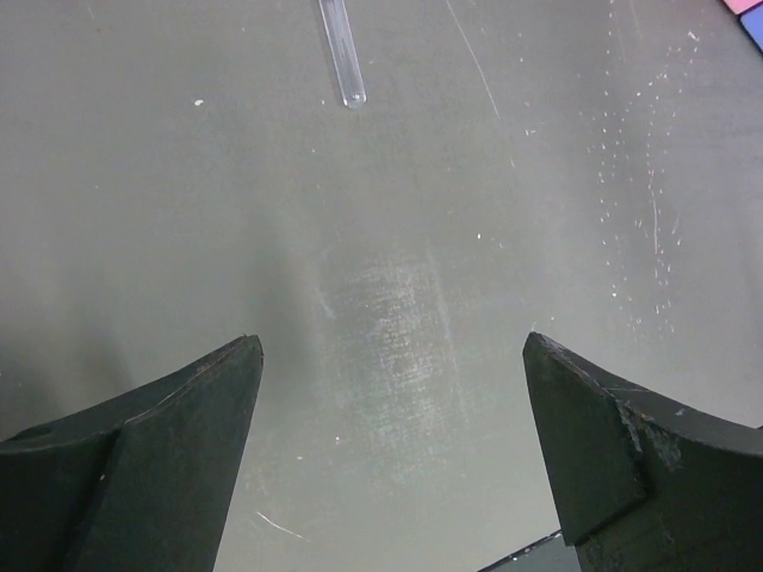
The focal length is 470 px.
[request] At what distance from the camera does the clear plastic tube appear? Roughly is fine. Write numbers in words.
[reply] Twenty-six centimetres.
